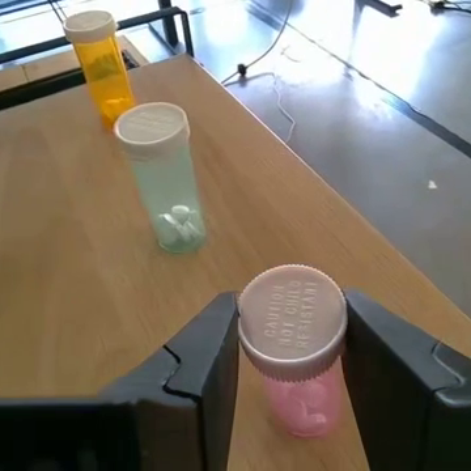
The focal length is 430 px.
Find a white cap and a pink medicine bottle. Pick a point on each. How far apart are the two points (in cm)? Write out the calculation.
White cap: pixel (90, 26), depth ≈ 21.3 cm
Pink medicine bottle: pixel (291, 301), depth ≈ 9.6 cm
Offset in the image plane ≈ 15.1 cm
Depth offset = 21.3 - 9.6 = 11.7 cm
Distance = √(offset in the image plane² + depth offset²) = √(15.1² + 11.7²) = 19.1 cm
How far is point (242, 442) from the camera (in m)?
0.14
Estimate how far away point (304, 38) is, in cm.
243.2
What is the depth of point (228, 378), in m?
0.08
